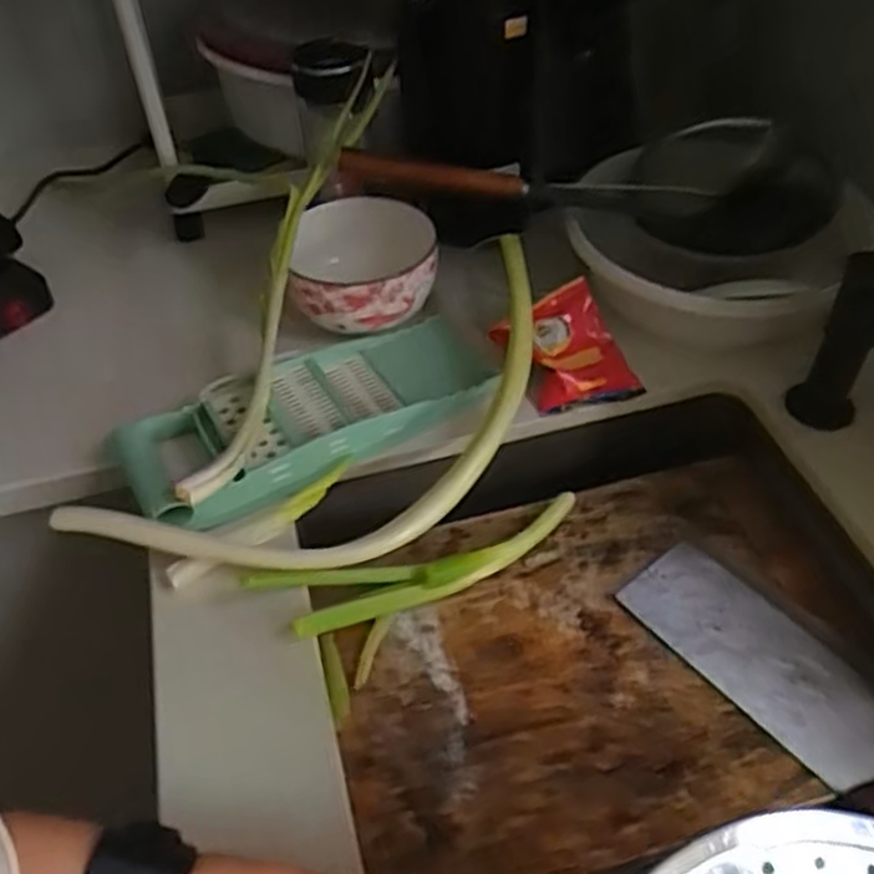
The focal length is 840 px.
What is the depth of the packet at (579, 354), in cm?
62.7
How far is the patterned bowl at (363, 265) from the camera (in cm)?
68.1
